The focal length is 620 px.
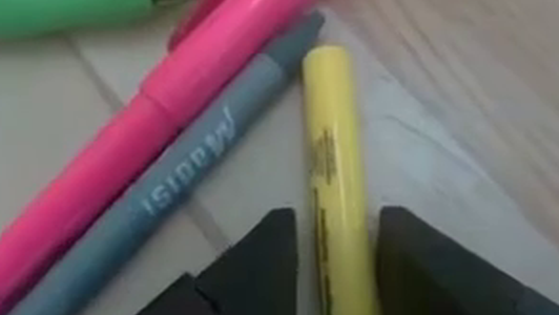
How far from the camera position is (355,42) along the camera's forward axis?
0.101m

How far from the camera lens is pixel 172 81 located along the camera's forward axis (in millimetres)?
93

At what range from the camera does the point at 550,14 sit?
0.336 ft

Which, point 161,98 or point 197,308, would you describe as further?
point 161,98

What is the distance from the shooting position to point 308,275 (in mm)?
94

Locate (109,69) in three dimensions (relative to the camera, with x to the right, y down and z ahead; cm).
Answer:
(-2.8, -1.4, 10.1)

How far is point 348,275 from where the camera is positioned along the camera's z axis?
0.292ft

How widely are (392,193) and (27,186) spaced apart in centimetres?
5.8

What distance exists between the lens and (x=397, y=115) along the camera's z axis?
0.100 m

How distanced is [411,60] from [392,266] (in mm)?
34

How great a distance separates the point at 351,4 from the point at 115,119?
0.139 feet

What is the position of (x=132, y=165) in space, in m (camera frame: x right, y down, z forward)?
(-0.022, 0.001, 0.093)

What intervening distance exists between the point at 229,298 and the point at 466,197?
0.043 metres

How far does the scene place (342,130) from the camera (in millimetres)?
93

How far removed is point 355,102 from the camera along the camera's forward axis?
3.89 inches

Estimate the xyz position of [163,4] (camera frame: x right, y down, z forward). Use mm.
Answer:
(-19, -25, 102)

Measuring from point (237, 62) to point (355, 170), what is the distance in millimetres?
24

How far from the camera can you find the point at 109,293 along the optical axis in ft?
0.306

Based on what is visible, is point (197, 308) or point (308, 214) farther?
point (308, 214)

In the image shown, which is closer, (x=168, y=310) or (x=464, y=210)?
(x=168, y=310)

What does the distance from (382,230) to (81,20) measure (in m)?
0.058
